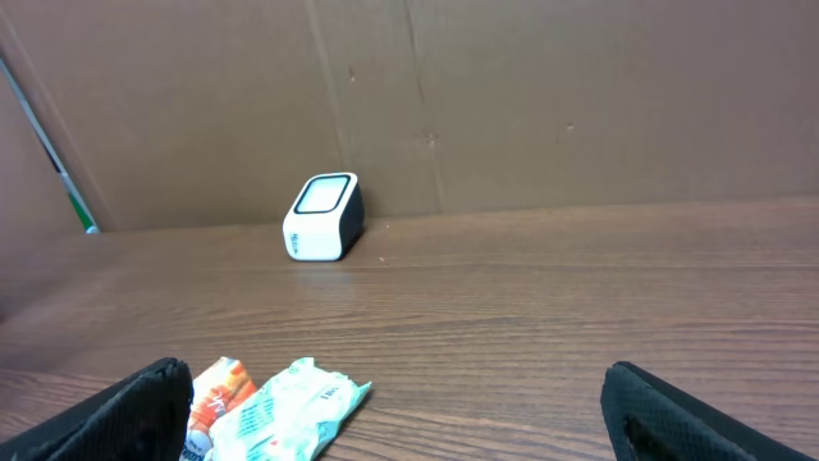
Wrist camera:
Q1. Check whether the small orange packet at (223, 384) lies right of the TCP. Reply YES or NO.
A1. NO

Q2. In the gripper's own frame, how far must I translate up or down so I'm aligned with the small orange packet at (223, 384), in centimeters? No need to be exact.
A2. down: 17

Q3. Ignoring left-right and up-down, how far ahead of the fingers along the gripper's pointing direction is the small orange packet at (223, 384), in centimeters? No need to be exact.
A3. 16

